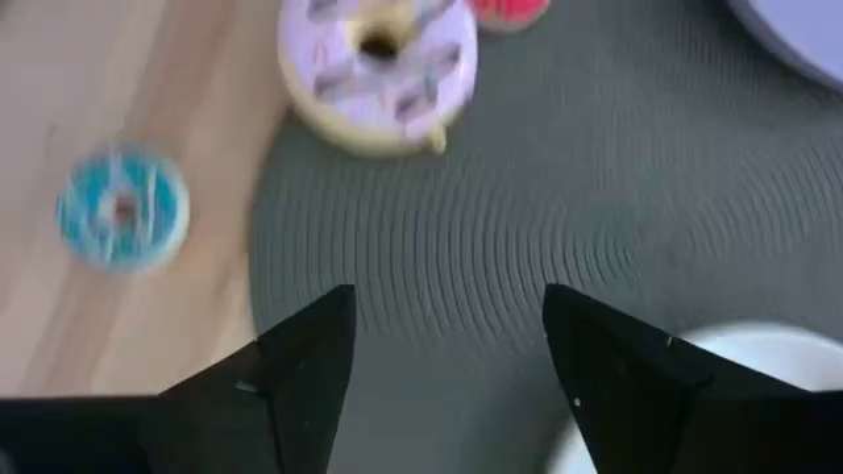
Operator: Identify the direction, left or right, in which the small blue donut @ 124,204 must move to be horizontally centred in the picture.
Robot: right
Operator: Seen in the photo, is the small blue donut @ 124,204 positioned left or right of the pink-frosted donut @ 347,77?
Robot: left
Operator: On screen, must the small blue donut @ 124,204 move down or up to reach the pink-frosted donut @ 347,77?
Robot: up
